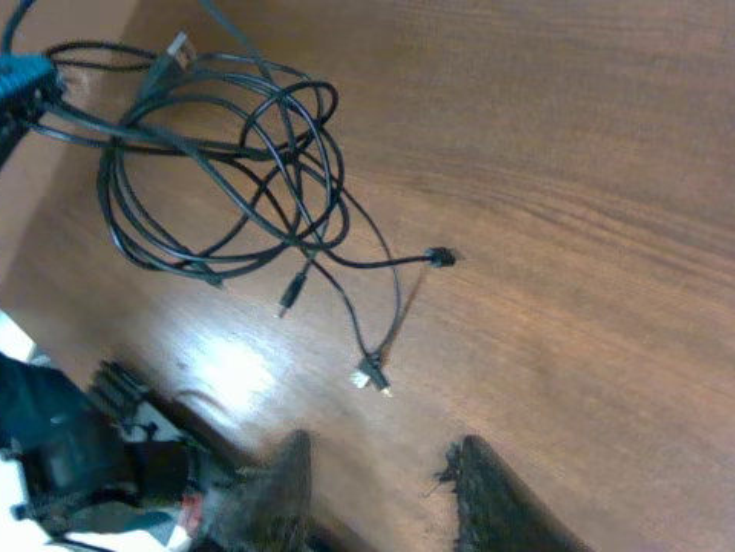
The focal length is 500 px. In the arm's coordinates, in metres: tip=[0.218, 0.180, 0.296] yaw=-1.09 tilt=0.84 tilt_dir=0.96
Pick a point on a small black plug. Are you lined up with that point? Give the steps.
Small black plug: at (440, 253)
Spot straight below the gripper: (585, 435)
Error right in the picture ≈ -0.107 m
Error up in the picture ≈ 0.153 m
Picture right, in the arm's axes = (cos(yaw), sin(yaw)) = (cos(-1.09), sin(-1.09)) = (0.462, -0.887)
Picture up, in the arm's axes = (-sin(yaw), cos(yaw)) = (0.887, 0.462)
Move = error right * picture right + error up * picture up = -0.107 * (0.462, -0.887) + 0.153 * (0.887, 0.462) = (0.086, 0.166) m
Goal = tip + move = (0.218, 0.180) + (0.086, 0.166) = (0.304, 0.346) m
Distance to move = sqrt(0.086^2 + 0.166^2) = 0.187 m
Lined up (within 0.02 m)? 0.187 >= 0.02, so no
